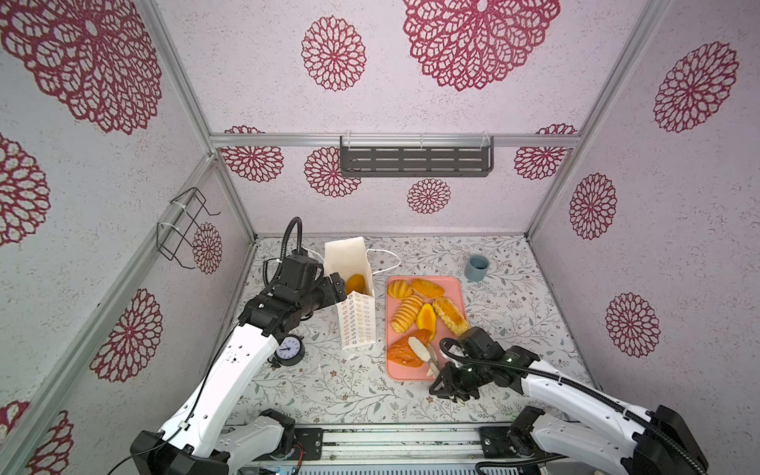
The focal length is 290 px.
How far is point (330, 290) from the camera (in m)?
0.660
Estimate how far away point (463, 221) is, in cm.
124.2
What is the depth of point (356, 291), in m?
0.737
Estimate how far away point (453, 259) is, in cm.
116.0
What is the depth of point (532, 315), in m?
1.000
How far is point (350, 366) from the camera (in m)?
0.888
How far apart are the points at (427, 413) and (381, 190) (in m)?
0.767
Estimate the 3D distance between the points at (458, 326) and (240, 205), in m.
0.918
